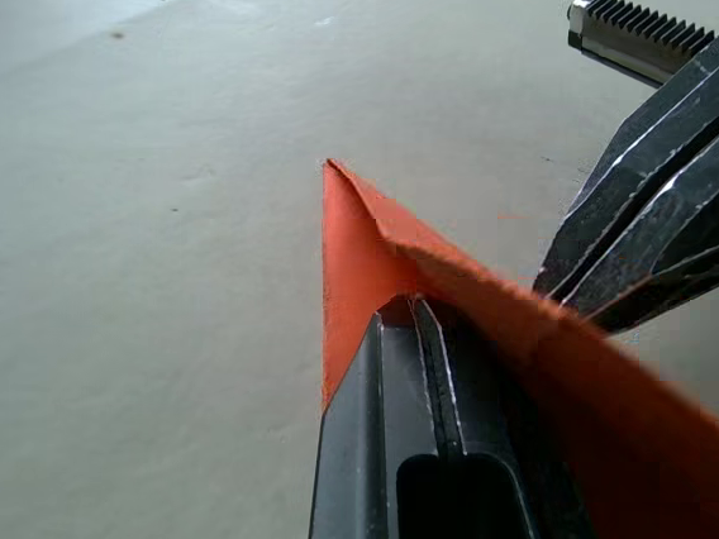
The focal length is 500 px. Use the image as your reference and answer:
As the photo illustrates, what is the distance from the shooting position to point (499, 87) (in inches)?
6.80

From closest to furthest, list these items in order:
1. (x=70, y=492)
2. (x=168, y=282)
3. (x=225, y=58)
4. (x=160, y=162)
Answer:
1. (x=70, y=492)
2. (x=168, y=282)
3. (x=160, y=162)
4. (x=225, y=58)

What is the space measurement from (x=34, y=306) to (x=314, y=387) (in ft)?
0.199

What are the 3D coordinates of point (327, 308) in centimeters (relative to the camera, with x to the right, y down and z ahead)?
(-0.7, 0.8, 10.8)

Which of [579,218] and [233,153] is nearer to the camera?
[579,218]

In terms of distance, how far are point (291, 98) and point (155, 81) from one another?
4.2 cm

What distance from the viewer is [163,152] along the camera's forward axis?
0.136 meters

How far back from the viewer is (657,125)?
0.267 feet

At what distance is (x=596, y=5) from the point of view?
13.2cm

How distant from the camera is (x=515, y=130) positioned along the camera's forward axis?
0.158 m

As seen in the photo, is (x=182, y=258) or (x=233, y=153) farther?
(x=233, y=153)

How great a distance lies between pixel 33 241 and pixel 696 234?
0.427 ft

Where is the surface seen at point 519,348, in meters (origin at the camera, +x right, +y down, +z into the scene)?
(0.024, 0.012, 0.075)

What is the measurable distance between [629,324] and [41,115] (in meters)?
0.154

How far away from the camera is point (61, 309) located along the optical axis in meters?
0.105

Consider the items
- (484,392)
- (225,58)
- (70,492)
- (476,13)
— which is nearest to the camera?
(484,392)

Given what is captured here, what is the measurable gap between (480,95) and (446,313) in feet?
0.372

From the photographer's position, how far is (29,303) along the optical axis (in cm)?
10.5

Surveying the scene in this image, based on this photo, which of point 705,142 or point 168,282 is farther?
point 168,282

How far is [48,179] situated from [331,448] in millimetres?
108

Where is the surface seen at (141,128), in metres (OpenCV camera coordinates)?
(-0.061, -0.039, 0.141)

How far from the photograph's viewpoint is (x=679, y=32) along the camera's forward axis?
11.9 cm

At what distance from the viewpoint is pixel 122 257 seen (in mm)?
114
